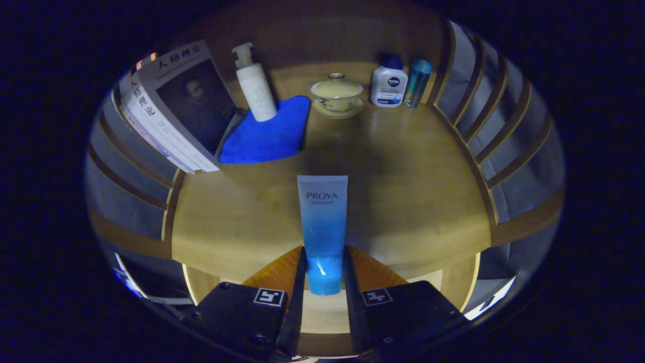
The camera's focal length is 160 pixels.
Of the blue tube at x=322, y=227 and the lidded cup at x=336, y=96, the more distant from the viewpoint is the lidded cup.
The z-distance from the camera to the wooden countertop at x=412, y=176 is 7.6 inches.
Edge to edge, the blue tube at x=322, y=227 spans 1.3 inches.
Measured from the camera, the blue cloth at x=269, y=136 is 8.8 inches away.
